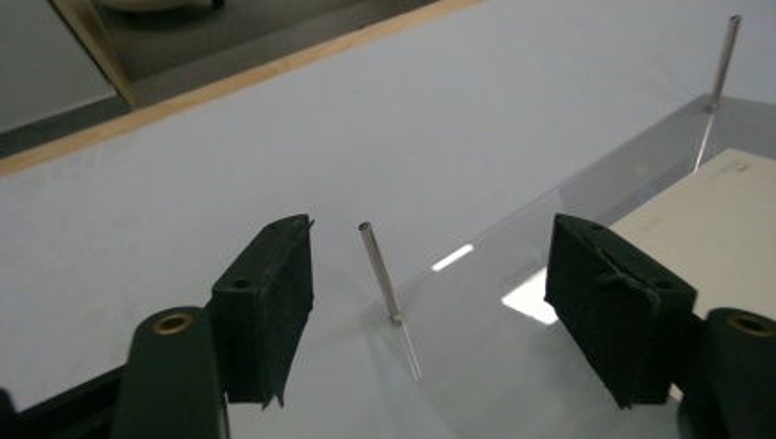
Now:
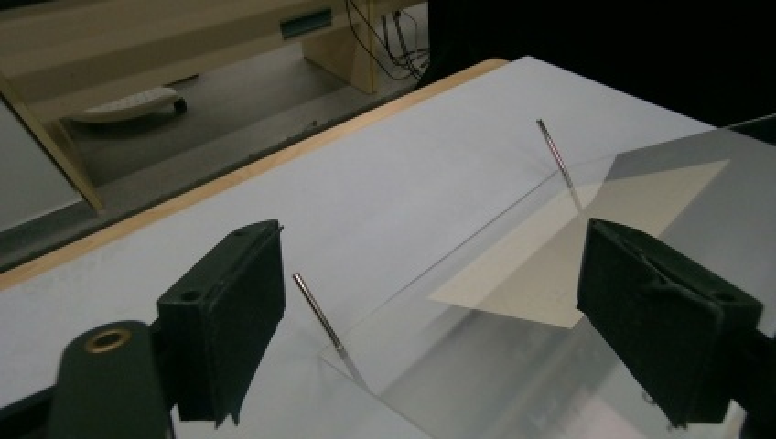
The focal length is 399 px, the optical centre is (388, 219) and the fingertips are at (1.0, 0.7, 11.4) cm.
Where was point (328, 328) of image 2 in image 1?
[387, 291]
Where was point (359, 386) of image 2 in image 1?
[402, 367]
